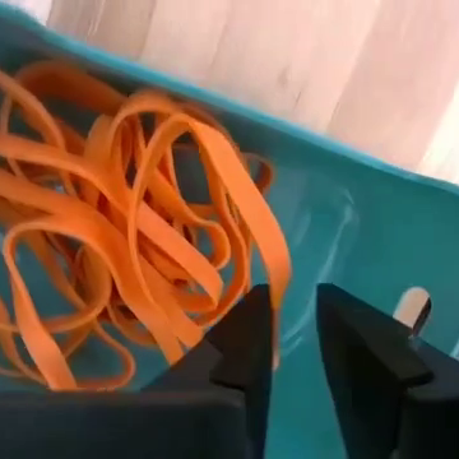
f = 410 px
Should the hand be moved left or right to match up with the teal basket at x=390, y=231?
right
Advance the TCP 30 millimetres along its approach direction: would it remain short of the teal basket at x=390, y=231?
yes
